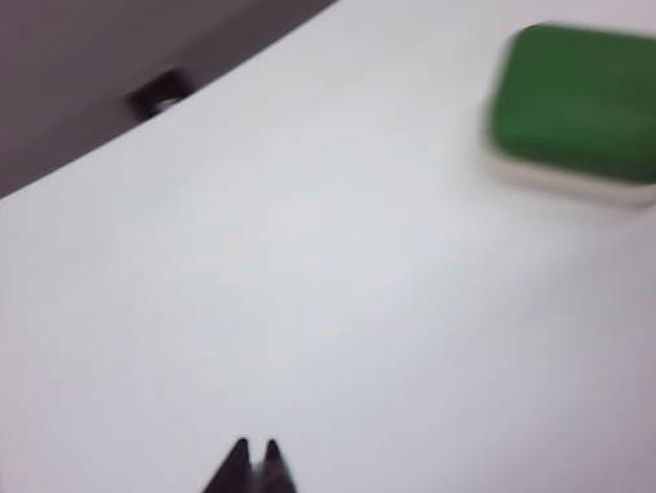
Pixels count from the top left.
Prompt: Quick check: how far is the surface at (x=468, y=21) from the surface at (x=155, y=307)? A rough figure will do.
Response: About 29 centimeters apart.

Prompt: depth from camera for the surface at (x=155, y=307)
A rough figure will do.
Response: It's 38 centimeters away.

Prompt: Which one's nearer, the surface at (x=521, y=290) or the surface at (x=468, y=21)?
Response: The closer one is the surface at (x=521, y=290).

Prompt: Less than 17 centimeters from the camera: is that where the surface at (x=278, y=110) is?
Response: no

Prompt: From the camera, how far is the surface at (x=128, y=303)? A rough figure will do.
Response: Somewhere near 38 centimeters.

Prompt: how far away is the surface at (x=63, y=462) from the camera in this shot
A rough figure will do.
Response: The camera is 35 centimeters from the surface at (x=63, y=462).

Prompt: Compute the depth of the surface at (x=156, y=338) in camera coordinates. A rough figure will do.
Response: About 37 centimeters from the camera.

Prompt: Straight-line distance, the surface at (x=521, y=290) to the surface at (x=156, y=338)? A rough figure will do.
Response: approx 22 centimeters

